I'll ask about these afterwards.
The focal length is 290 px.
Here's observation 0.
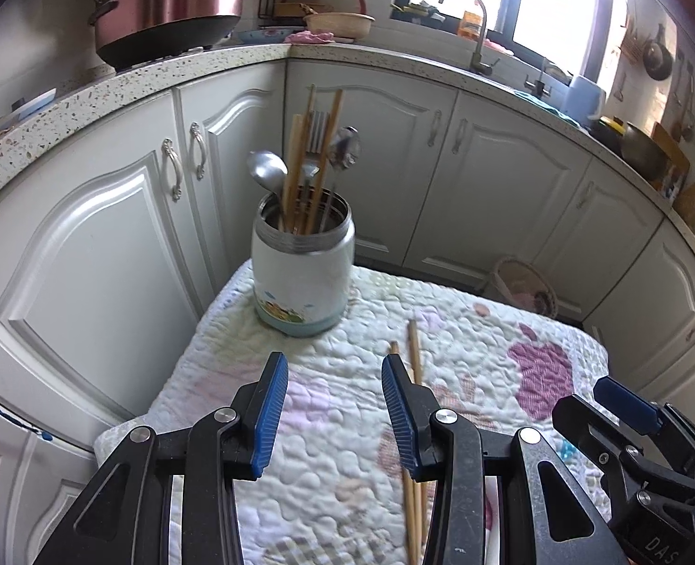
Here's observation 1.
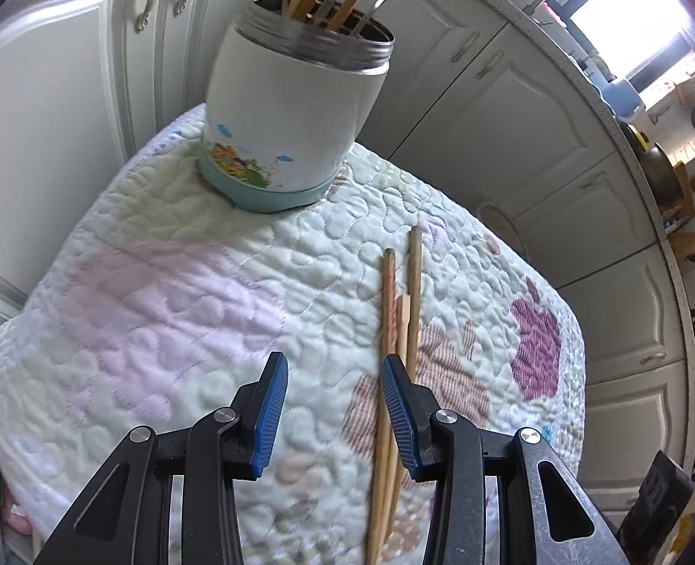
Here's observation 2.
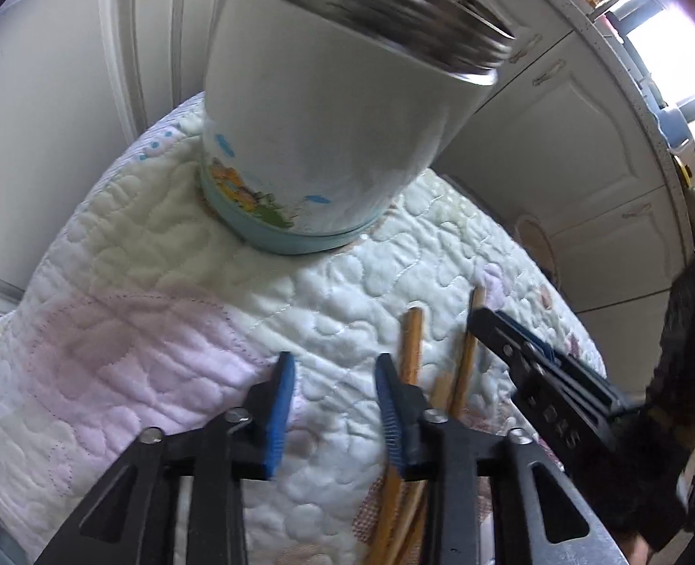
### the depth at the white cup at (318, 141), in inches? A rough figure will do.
3 inches from the camera.

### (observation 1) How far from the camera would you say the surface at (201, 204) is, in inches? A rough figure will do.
I'd say 7 inches.

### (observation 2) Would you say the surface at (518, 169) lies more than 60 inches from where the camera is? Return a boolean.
False

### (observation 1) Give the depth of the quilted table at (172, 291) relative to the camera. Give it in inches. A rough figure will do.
It's 6 inches away.

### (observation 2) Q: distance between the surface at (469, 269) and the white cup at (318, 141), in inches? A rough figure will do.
My estimate is 6 inches.

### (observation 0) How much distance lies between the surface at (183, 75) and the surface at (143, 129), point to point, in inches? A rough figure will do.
It's about 4 inches.

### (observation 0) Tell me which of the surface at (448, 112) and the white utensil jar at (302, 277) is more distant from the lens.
Looks like the surface at (448, 112).

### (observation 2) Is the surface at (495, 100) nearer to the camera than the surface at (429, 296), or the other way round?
The surface at (429, 296) is the nearer one.

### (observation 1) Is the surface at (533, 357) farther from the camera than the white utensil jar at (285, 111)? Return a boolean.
True

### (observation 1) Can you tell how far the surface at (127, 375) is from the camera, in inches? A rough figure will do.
That's 5 inches.

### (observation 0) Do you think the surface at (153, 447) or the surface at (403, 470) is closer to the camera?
The surface at (153, 447) is nearer.

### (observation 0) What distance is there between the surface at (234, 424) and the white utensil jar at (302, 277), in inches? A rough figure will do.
About 7 inches apart.

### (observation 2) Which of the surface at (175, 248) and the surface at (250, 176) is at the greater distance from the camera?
The surface at (175, 248) sits farther back.

